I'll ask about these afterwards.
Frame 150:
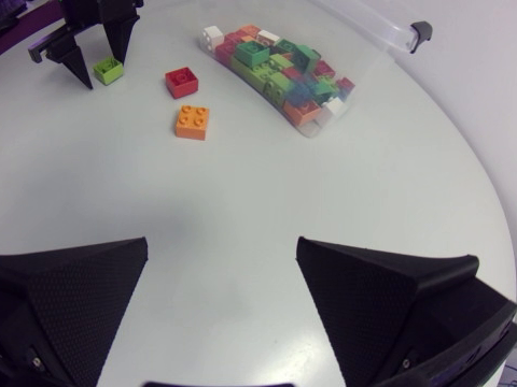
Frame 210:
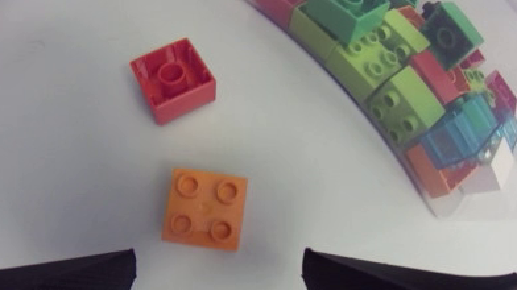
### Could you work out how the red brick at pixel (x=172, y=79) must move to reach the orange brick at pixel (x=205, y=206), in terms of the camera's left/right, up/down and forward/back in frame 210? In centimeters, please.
right 1.8, down 6.1, back 2.2

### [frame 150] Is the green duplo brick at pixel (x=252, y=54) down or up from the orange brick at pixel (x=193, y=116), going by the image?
up

